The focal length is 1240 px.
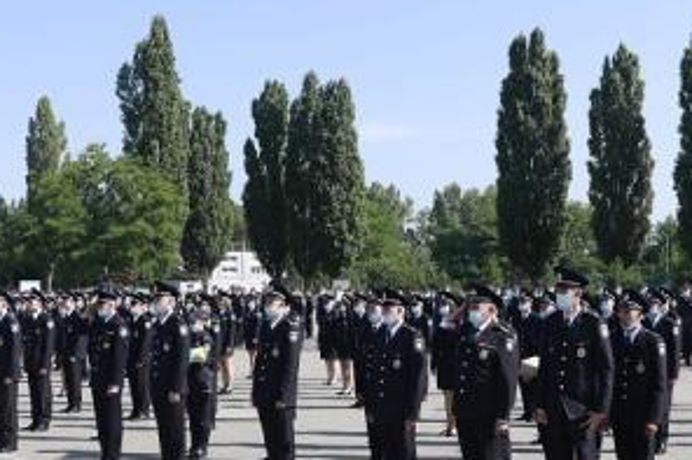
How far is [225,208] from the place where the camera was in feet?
230

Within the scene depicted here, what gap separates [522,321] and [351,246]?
1694 inches

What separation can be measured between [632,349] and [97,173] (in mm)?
54959

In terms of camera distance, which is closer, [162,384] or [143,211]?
[162,384]

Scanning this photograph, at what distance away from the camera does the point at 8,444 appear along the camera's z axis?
52.0 feet

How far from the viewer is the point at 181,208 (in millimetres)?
62470

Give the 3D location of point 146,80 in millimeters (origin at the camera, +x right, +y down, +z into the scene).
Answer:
(-10157, -7626, 63563)

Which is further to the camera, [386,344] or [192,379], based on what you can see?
[192,379]

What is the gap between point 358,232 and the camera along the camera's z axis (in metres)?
61.0

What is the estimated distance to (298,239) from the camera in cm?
6130

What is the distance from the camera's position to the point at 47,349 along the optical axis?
59.6 ft

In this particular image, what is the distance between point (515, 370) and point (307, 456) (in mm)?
5461

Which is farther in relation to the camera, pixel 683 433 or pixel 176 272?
pixel 176 272

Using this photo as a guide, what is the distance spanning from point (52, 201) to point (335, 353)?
43124mm

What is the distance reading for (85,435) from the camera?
1759cm

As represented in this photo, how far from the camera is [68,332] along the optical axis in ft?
70.6

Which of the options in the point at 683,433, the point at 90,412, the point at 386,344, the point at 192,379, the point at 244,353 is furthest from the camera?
the point at 244,353

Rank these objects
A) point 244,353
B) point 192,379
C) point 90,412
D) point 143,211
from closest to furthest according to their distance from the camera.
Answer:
point 192,379 → point 90,412 → point 244,353 → point 143,211

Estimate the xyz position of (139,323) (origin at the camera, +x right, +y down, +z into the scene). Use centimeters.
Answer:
(-264, 120, 1600)

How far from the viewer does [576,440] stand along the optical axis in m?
9.55

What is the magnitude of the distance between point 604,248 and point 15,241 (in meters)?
37.6

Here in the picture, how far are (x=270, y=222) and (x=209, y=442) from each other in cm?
4993

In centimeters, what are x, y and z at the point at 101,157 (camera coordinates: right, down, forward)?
(-1258, -374, 6454)
